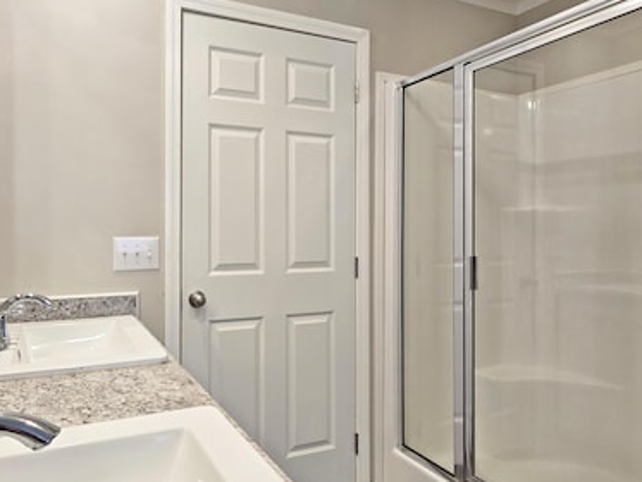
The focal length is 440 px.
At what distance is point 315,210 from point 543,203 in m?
0.99

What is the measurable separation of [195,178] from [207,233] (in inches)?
8.7

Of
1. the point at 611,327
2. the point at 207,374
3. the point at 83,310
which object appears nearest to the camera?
the point at 83,310

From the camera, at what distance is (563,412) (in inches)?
83.0

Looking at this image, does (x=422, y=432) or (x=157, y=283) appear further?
(x=422, y=432)

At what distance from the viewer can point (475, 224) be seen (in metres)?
2.00

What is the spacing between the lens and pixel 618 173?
78.4 inches

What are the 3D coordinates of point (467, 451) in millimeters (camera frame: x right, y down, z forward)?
(555, 837, 1920)

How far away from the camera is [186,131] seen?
5.36ft

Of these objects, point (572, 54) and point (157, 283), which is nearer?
point (157, 283)

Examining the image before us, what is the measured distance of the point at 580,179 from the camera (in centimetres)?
209

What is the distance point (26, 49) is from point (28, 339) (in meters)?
0.99

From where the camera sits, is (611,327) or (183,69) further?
(611,327)

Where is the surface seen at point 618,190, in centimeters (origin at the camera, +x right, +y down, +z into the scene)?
(114, -20, 199)

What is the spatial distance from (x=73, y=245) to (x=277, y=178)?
84 centimetres

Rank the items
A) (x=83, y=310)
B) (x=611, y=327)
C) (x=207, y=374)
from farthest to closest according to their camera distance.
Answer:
1. (x=611, y=327)
2. (x=207, y=374)
3. (x=83, y=310)

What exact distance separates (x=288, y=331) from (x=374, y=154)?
0.89m

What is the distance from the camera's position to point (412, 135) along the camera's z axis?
2.14 metres

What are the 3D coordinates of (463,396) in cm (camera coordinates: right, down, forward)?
(56, 64, 197)

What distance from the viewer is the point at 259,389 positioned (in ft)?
5.95

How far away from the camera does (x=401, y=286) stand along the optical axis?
7.07ft

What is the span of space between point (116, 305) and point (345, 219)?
1.03 meters

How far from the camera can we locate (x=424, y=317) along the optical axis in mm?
2144
